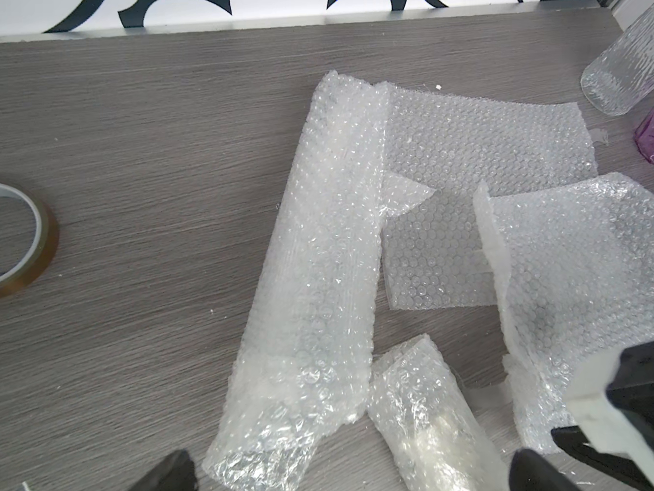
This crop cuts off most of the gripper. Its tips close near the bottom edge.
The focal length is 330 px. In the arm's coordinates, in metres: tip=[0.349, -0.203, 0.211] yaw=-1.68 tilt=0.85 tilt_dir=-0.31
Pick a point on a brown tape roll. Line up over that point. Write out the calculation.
Brown tape roll: at (31, 263)
Where the gripper would land: (309, 444)
Gap right in the image ≈ -0.210 m
Gap up in the image ≈ 0.117 m
Image right, in the arm's axes = (cos(yaw), sin(yaw)) = (cos(-1.68), sin(-1.68)) = (-0.109, -0.994)
Image up, in the arm's axes = (-sin(yaw), cos(yaw)) = (0.994, -0.109)
Move = gap right × image right + gap up × image up = -0.210 × (-0.109, -0.994) + 0.117 × (0.994, -0.109) = (0.139, 0.196) m
Goal = tip + move = (0.349, -0.203) + (0.139, 0.196) = (0.488, -0.007) m
Distance to move = √(0.139² + 0.196²) = 0.240 m
Lined up before the move (within 0.02 m)? 0.240 ≥ 0.02, so no
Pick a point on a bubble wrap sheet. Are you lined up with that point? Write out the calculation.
Bubble wrap sheet: at (454, 471)
Where the gripper would land: (309, 444)
Gap right in the image ≈ 0.106 m
Gap up in the image ≈ -0.021 m
Image right, in the arm's axes = (cos(yaw), sin(yaw)) = (cos(-1.68), sin(-1.68)) = (-0.109, -0.994)
Image up, in the arm's axes = (-sin(yaw), cos(yaw)) = (0.994, -0.109)
Move = gap right × image right + gap up × image up = 0.106 × (-0.109, -0.994) + (-0.021) × (0.994, -0.109) = (-0.032, -0.103) m
Goal = tip + move = (0.349, -0.203) + (-0.032, -0.103) = (0.317, -0.306) m
Distance to move = √((-0.032)² + (-0.103)²) = 0.108 m
Lined up (within 0.02 m)? 0.108 ≥ 0.02, so no
